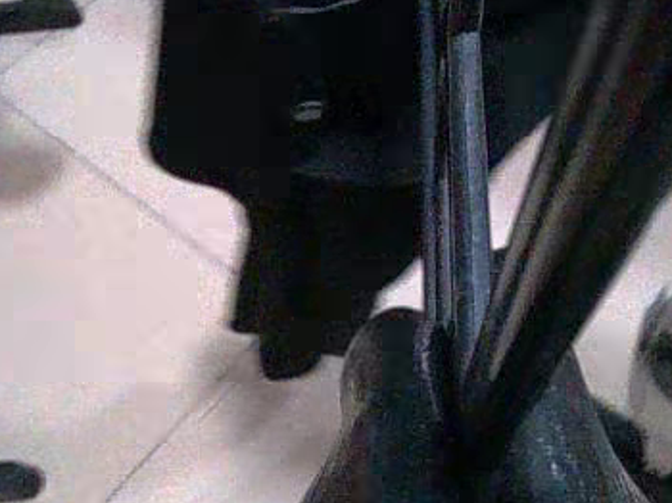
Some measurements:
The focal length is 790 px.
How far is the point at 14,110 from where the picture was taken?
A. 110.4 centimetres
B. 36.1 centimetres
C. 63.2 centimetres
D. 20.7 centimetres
A
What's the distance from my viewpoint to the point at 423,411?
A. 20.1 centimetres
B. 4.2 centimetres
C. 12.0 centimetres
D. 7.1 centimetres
D
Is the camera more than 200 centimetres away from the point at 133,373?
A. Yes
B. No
B
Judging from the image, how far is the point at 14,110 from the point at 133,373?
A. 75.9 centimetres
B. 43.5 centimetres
B
